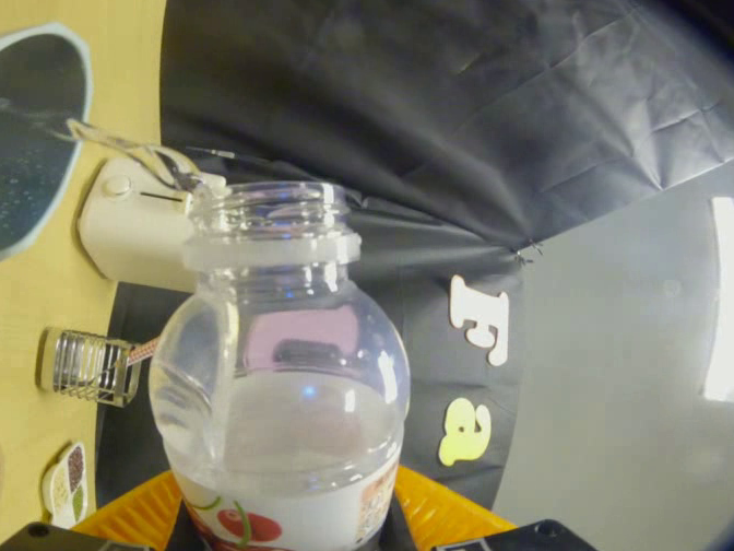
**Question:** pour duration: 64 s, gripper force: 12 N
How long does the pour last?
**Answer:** The pour lasts 64 seconds.

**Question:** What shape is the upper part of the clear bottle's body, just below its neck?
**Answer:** Rounded, like a globe

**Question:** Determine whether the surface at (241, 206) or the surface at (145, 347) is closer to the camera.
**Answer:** surface at (241, 206)

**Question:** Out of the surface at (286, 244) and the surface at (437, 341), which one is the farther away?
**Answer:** surface at (437, 341)

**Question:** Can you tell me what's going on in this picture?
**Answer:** A clear plastic bottle with a cherry on its label is held by orange gripper fingers while liquid is poured into it from a dark cup, with a toaster and a dark cloth behind.

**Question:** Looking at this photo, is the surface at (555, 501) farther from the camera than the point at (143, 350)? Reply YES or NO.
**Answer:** YES

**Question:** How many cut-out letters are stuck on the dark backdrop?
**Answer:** Two

